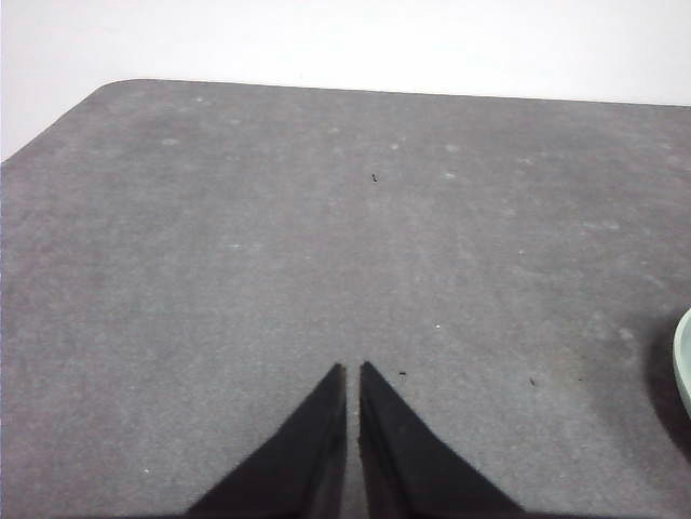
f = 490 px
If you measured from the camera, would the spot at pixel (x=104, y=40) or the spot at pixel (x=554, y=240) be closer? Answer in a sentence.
The spot at pixel (x=554, y=240) is closest.

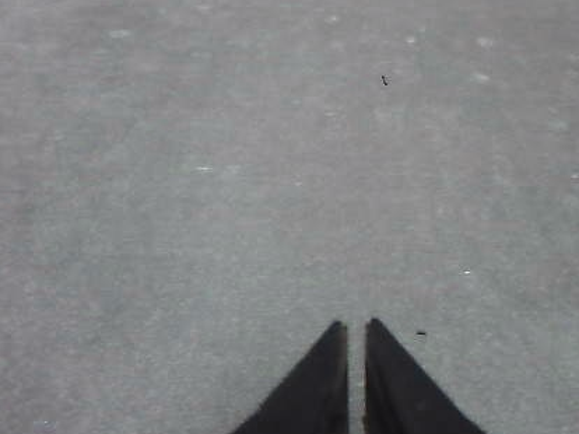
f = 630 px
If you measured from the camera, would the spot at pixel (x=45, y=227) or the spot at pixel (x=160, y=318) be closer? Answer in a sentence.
The spot at pixel (x=160, y=318) is closest.

